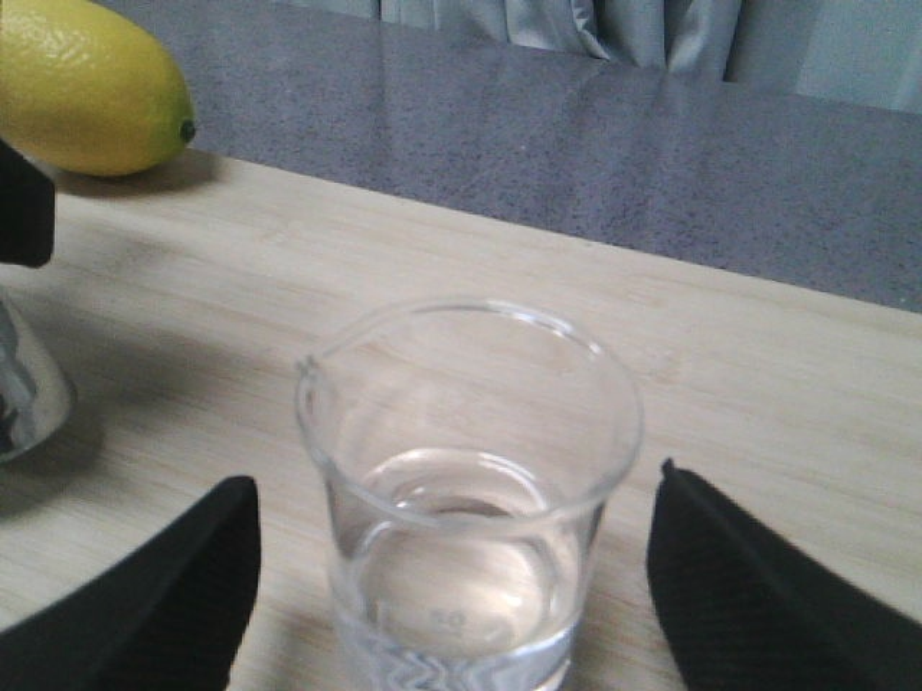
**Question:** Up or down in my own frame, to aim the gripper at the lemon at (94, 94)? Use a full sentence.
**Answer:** To aim directly at the lemon at (94, 94), the end effector must shift, in its own frame, up.

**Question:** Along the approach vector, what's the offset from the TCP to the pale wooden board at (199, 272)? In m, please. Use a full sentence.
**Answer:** The approach-axis offset between the TCP and the pale wooden board at (199, 272) is 0.121 m.

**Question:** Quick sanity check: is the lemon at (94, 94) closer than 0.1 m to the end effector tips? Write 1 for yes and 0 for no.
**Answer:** 0

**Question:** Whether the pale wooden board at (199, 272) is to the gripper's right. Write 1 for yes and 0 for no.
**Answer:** 0

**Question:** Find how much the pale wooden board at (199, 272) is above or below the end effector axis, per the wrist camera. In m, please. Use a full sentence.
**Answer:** In the wrist view, the vertical jog that puts the tool tip in line with the pale wooden board at (199, 272) is 0.009 m up.

